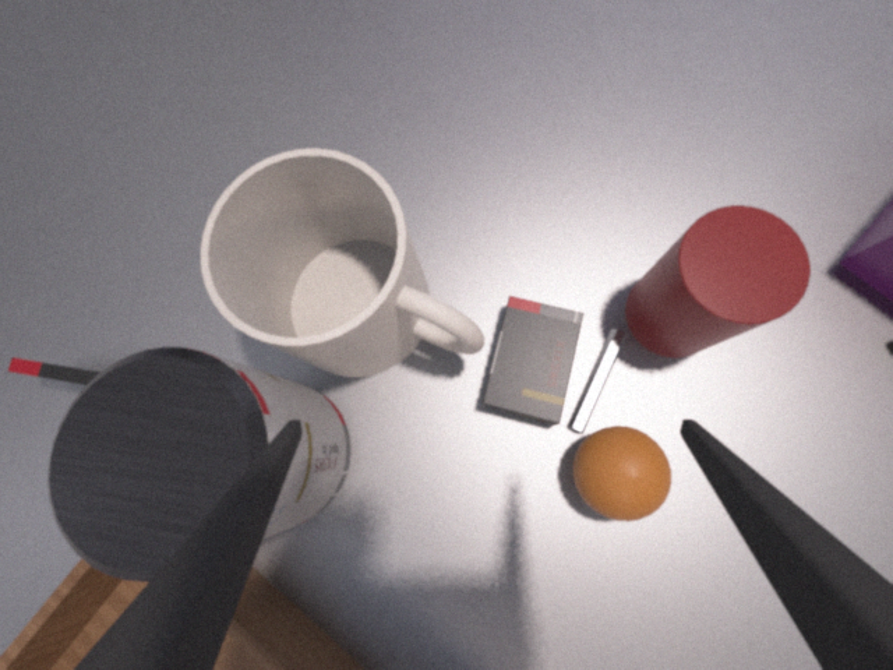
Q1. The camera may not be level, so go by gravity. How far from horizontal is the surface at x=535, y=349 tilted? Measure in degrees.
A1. 0

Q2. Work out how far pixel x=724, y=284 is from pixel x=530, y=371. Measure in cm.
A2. 9

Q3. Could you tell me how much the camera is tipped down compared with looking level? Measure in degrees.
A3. 77

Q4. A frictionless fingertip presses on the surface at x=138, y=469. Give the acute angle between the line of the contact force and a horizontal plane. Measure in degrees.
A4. 90

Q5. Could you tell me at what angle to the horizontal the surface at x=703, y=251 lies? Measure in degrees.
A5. 0

